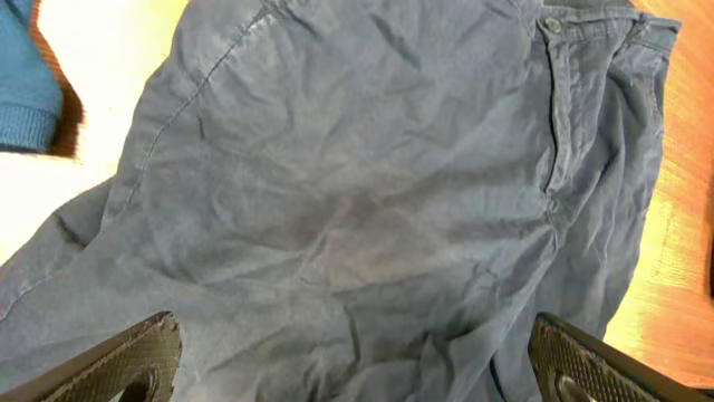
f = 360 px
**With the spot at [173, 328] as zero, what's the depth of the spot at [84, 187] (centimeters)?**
roughly 10.0 cm

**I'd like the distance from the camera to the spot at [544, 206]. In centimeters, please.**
roughly 33.6 cm

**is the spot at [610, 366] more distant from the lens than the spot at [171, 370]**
no

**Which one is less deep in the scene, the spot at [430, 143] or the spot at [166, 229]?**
the spot at [166, 229]

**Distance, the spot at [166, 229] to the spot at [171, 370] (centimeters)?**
roughly 13.2 cm

